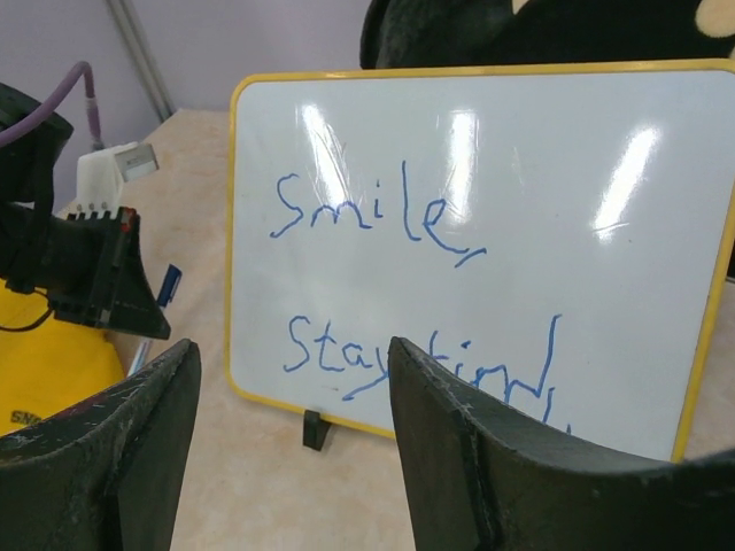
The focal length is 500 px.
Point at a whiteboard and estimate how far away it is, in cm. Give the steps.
Position in the image: (485, 212)
Edges: (227, 241), (726, 261)
Size in the image = √((726 − 227)² + (261 − 241)²) = 499 px
True size ≈ 34.8 cm
Distance from the camera = focal length × true size ÷ size in the image = 500 × 34.8 ÷ 499 = 34.9 cm
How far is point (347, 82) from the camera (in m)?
0.368
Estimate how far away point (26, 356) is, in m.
0.501
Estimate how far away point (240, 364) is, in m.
0.451
